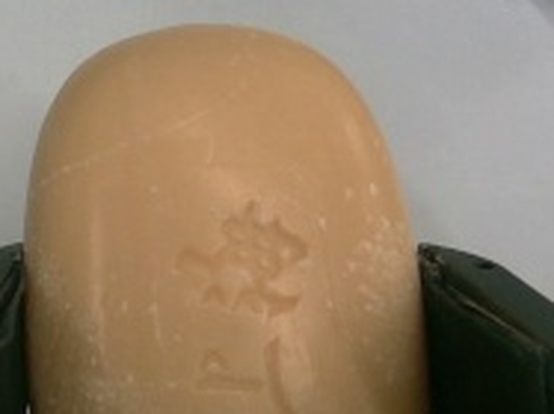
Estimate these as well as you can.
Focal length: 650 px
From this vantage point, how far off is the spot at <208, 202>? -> Around 8.0 cm.
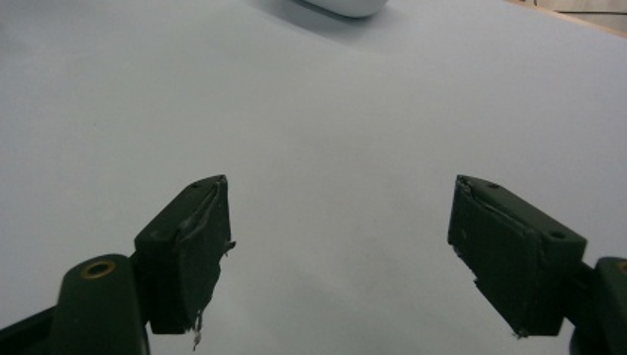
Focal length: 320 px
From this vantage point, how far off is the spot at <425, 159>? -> Around 21.5 cm.
